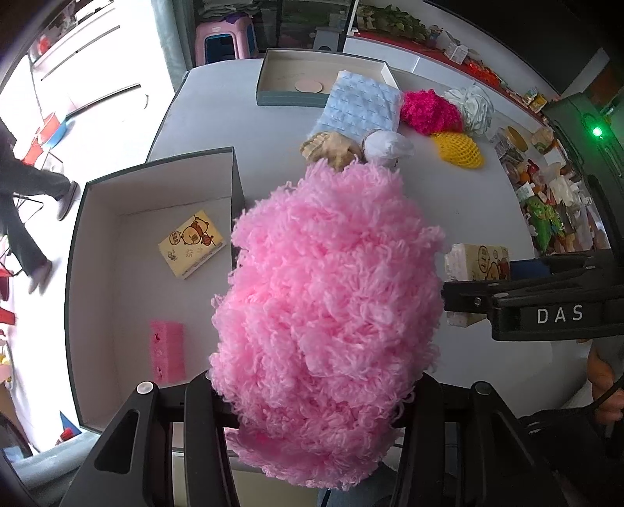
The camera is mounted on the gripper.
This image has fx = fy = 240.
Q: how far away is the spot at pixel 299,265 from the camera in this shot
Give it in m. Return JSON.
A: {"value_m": 0.075}
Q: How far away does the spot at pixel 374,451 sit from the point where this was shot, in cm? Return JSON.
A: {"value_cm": 6.8}
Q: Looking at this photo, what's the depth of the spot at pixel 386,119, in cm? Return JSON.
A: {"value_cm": 34.9}
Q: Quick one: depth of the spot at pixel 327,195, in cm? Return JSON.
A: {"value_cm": 7.5}
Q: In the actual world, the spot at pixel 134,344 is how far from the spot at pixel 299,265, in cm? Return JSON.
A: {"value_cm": 28.6}
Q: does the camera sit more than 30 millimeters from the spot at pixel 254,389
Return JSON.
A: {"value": true}
